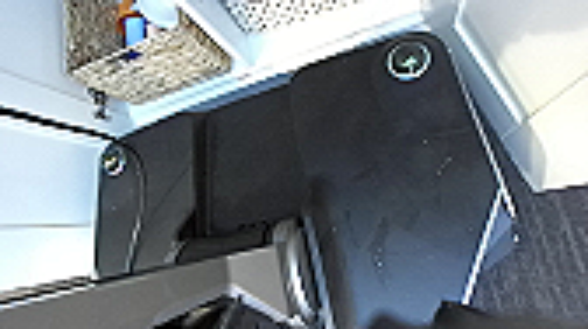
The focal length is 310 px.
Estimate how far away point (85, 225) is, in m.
0.649
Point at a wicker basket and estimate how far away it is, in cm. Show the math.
Pixel: (180, 57)
Endpoints: (67, 41), (225, 72)
Span in the image = √((225 - 67)² + (72 - 41)²) = 161 px
Actual span ≈ 35.6 cm
Depth = focal length × actual span / span in the image = 310 × 35.6 / 161 = 68.5 cm
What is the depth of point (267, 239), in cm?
34.5
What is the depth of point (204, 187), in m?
0.517
